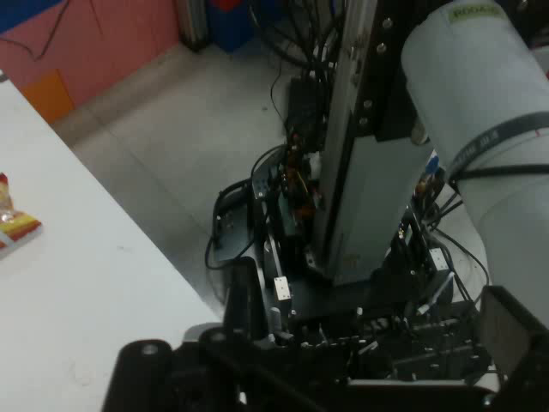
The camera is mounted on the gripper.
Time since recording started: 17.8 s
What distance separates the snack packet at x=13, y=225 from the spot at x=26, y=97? 80.8 centimeters.
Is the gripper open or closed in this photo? It looks open, with dark gripper parts set apart on either side of the bottom edge.
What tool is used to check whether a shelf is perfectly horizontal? A spirit level
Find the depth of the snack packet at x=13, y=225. 62.0 centimeters.
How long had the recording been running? It had been running for 17.8 seconds.
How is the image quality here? The picture is a little soft and grainy, and the dark machinery lacks fine detail.
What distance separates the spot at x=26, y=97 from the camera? 130.6 centimeters.
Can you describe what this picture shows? A white table with part of a shiny red and yellow packet on it stands beside a robot with a metal column, a thick white arm section and lots of black cables, with black gripper parts along the bottom edge.
